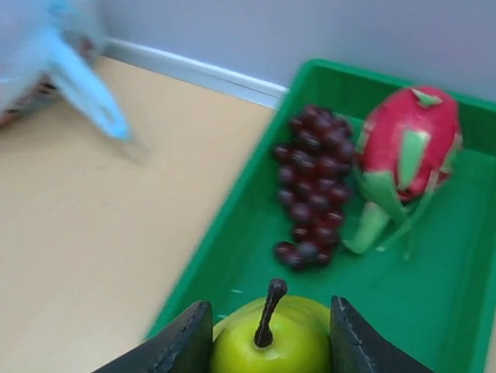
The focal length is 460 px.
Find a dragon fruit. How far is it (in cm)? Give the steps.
Location: (409, 138)
Edges: (365, 251), (432, 87)
Span in the image = sqrt((432 - 365)**2 + (251 - 87)**2) = 177 px
Real span ~ 16.5 cm
Depth = focal length * real span / span in the image = 460 * 16.5 / 177 = 42.9 cm
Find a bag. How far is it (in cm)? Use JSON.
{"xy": [9, 38], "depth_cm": 46.1}
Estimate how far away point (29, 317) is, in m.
0.426
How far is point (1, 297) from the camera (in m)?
0.437
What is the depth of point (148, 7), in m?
0.542
